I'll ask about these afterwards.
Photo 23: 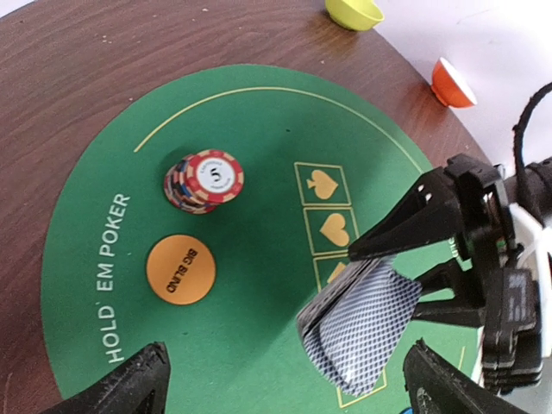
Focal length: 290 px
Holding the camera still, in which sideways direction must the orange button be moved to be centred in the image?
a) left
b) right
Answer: b) right
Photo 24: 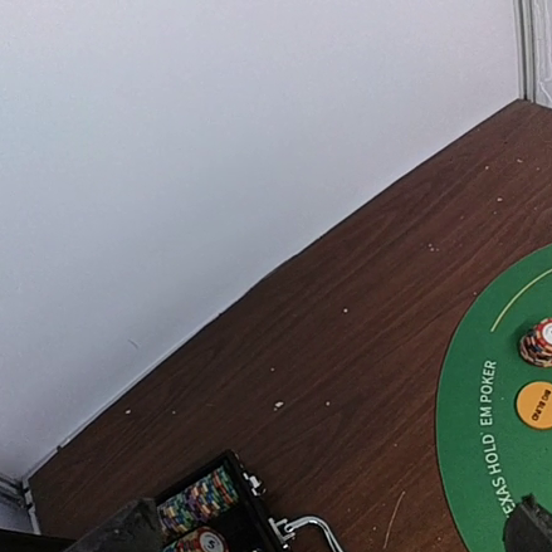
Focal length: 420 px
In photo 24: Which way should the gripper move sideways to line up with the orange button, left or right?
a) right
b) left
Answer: a) right
